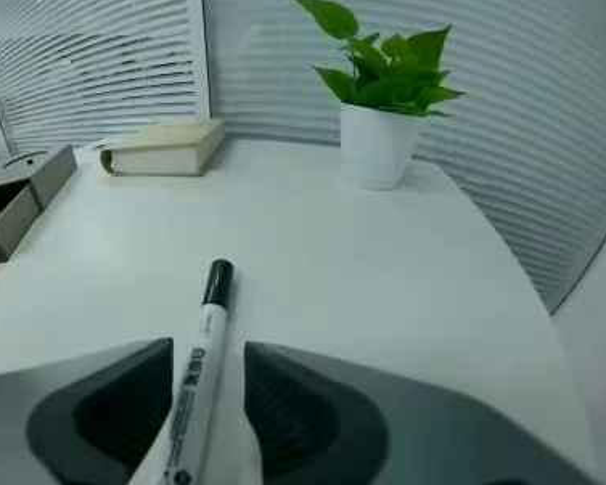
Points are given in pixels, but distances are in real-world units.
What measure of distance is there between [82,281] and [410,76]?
15.24 inches

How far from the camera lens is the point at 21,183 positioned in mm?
151

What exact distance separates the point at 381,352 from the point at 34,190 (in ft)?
1.231

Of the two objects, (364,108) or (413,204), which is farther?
(413,204)

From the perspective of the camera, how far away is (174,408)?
9.6 centimetres

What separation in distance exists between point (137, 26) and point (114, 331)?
2.051 ft

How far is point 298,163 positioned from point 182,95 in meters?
0.324

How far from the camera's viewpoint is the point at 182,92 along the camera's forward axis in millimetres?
428

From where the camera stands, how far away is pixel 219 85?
16.68 inches

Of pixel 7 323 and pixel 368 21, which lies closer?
pixel 7 323

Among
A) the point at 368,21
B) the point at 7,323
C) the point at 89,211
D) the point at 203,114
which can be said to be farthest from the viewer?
the point at 203,114

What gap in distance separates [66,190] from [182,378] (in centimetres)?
33.9

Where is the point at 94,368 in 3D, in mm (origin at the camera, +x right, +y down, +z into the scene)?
(-58, 40, 50)

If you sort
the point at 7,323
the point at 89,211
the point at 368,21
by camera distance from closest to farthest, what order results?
the point at 7,323
the point at 89,211
the point at 368,21

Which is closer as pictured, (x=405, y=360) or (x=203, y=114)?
(x=405, y=360)

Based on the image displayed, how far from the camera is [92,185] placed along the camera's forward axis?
250 mm

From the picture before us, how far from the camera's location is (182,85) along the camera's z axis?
0.419 meters

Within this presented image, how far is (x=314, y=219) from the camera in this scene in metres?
0.244

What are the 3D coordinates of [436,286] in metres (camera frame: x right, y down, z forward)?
(0.105, 0.034, 0.193)

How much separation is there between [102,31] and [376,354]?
779 millimetres

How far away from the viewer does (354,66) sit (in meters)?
0.270

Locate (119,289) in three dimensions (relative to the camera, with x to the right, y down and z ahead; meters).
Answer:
(-0.123, 0.036, 0.134)

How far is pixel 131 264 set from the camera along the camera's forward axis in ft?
0.509
